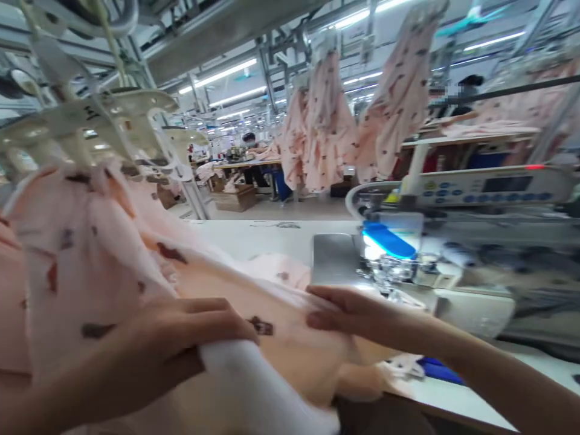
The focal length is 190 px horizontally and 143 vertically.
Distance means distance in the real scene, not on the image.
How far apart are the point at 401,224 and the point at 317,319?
19.3 centimetres

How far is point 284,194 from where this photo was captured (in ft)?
8.739

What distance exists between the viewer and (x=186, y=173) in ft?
0.988

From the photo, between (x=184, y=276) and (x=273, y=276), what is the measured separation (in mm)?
295

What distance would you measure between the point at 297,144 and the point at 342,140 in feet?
1.317

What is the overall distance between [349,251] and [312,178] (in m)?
1.520

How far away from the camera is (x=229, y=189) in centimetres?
250.3

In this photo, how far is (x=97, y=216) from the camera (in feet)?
0.532

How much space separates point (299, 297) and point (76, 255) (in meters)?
0.258

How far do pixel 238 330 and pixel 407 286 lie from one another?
0.303 m

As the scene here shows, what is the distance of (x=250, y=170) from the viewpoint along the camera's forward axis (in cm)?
303.9

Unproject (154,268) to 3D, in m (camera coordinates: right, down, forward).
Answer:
(-0.133, 0.070, 0.159)

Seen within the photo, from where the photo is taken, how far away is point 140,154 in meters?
0.214

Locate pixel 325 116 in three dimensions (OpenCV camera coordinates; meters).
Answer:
(0.210, -0.867, 1.340)

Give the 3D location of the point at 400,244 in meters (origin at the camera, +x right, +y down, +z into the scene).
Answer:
(0.122, 0.042, 0.277)

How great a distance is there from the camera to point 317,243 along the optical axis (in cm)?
45.0

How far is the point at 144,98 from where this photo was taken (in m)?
0.195

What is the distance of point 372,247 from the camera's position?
319 mm
